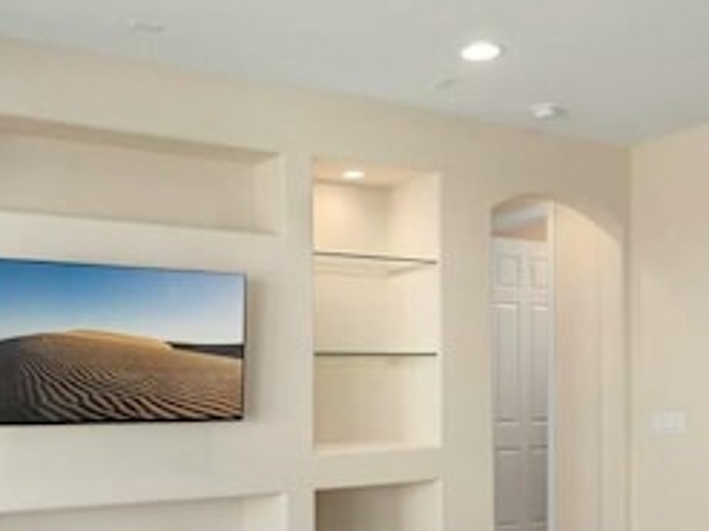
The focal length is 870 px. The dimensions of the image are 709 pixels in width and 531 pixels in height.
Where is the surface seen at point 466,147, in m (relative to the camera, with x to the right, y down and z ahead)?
(0.58, -0.59, 4.78)

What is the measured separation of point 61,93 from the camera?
3.69 meters

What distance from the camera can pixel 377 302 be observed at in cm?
487

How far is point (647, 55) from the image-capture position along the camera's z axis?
3.96 meters

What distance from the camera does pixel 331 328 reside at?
4.71m

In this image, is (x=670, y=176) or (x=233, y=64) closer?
(x=233, y=64)

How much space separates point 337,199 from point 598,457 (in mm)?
2330

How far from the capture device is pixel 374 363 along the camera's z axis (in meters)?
4.78

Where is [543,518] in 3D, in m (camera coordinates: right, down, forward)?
(1.52, 2.06, 6.92)

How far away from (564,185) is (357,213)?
1.20 metres

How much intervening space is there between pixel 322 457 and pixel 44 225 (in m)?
1.67

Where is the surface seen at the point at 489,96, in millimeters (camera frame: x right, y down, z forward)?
(637, -789, 4432)

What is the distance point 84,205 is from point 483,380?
7.33 feet

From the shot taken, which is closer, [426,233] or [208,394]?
[208,394]

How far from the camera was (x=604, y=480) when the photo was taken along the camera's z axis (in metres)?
5.34

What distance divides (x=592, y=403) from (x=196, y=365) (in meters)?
2.88

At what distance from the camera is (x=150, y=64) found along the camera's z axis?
392cm

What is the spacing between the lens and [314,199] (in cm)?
462

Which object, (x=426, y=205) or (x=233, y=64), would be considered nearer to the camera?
(x=233, y=64)

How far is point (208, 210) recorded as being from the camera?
428 cm

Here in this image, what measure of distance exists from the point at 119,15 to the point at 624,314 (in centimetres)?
337
